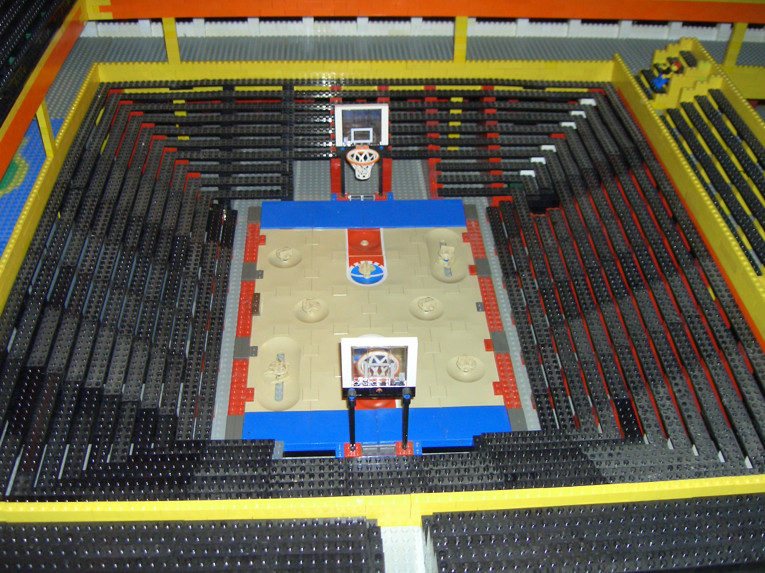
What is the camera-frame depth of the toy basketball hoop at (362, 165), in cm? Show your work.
Edge pixels: (372, 149), (357, 179)
Physical size across the line of sight ~ 4.1 cm
Size in pixels = sqrt((372 - 357)**2 + (179 - 149)**2) = 34 px
Focal length ~ 860 px
Depth = focal length * physical size / size in pixels = 860 * 4.1 / 34 = 103.7 cm
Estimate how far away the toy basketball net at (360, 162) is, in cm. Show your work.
Edge pixels: (371, 149), (356, 178)
Physical size across the line of sight ~ 4.1 cm
Size in pixels = sqrt((371 - 356)**2 + (178 - 149)**2) = 33 px
Depth = focal length * physical size / size in pixels = 860 * 4.1 / 33 = 106.8 cm
